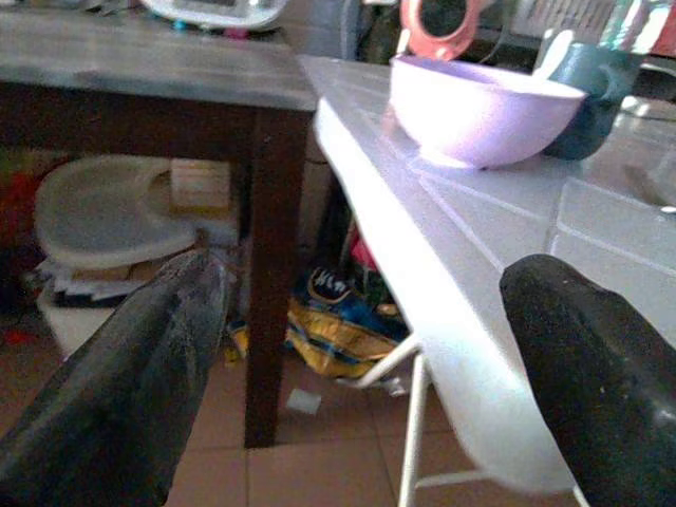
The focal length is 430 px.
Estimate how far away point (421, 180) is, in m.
0.29
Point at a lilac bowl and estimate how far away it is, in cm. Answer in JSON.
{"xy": [482, 105], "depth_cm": 26.8}
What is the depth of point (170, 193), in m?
1.02
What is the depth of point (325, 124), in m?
0.44
